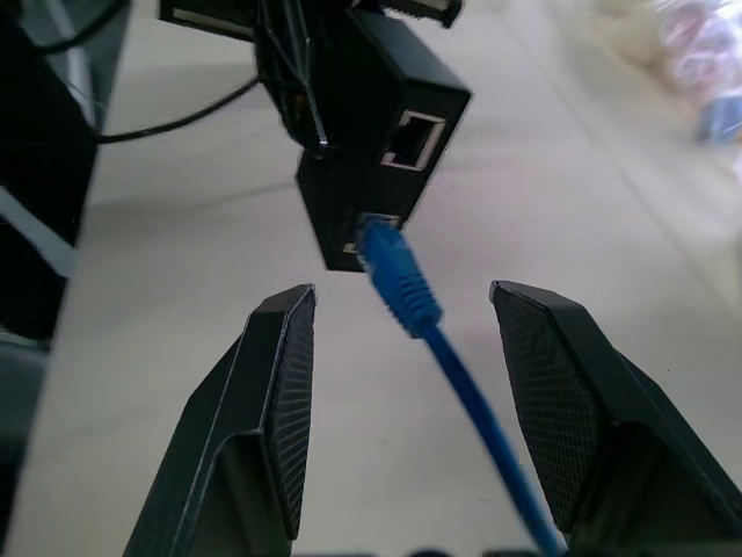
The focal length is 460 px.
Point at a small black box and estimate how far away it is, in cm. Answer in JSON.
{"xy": [390, 101], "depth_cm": 10.4}
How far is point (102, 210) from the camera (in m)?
0.278
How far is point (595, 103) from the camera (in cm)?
41.3
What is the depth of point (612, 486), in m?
0.062
